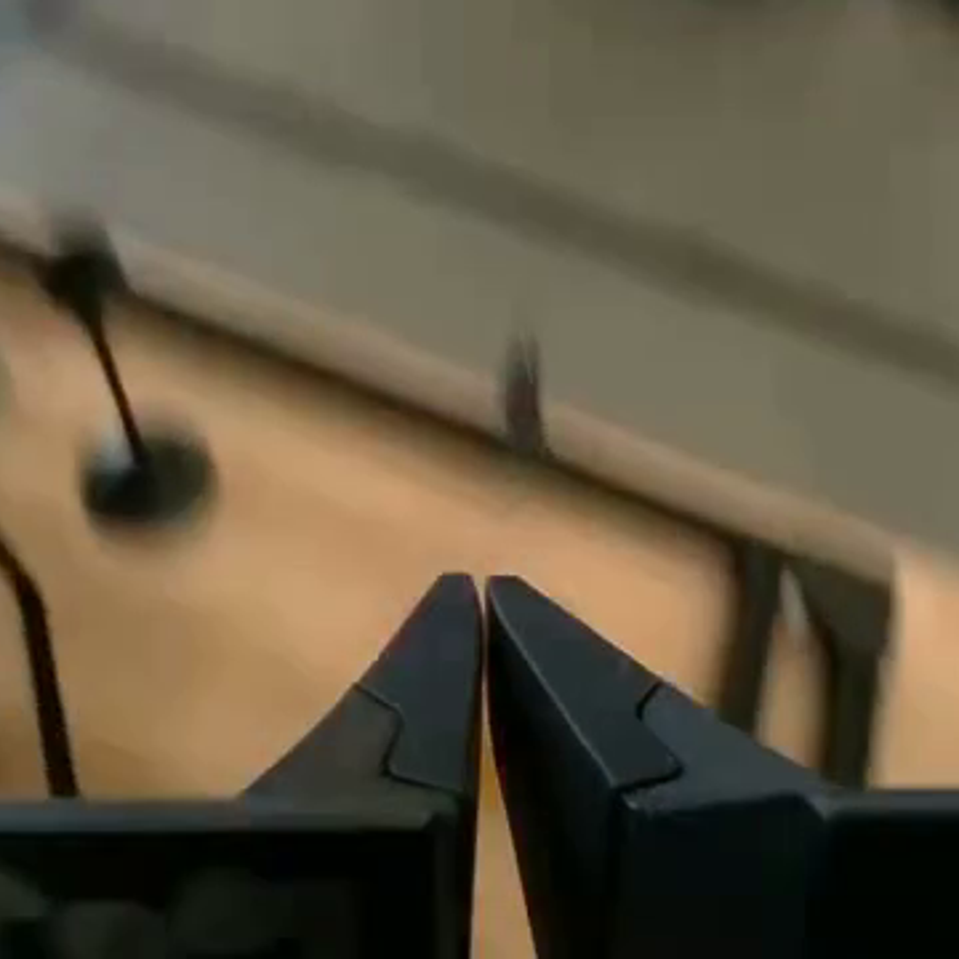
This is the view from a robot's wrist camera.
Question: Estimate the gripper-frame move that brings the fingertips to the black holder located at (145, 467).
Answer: 0.151 m left; 0.096 m down; 0.321 m forward

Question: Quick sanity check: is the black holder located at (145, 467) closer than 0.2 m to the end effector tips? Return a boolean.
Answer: False

